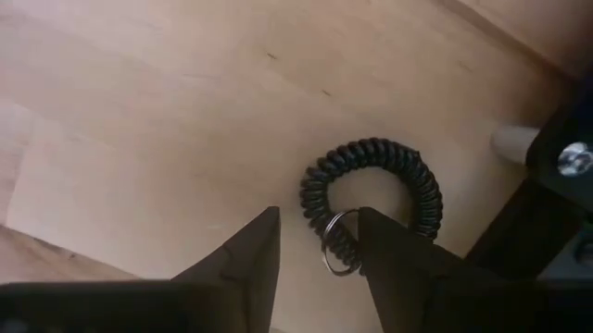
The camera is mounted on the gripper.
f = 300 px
lateral move to align with the black spring keychain at (372, 201): 2 cm right
